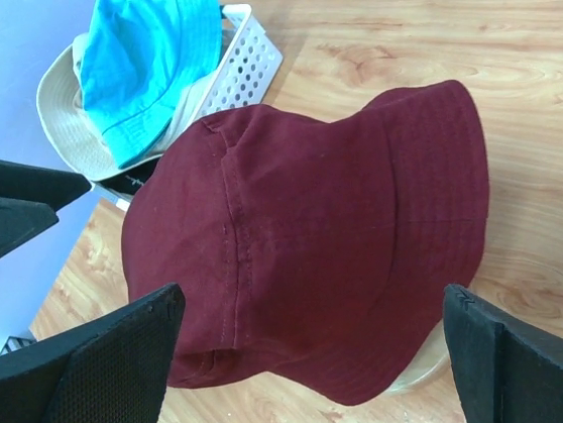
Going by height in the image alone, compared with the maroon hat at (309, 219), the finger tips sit lower.
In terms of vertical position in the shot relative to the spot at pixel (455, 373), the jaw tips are further up.
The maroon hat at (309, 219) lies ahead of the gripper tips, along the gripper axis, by 1.9 in.
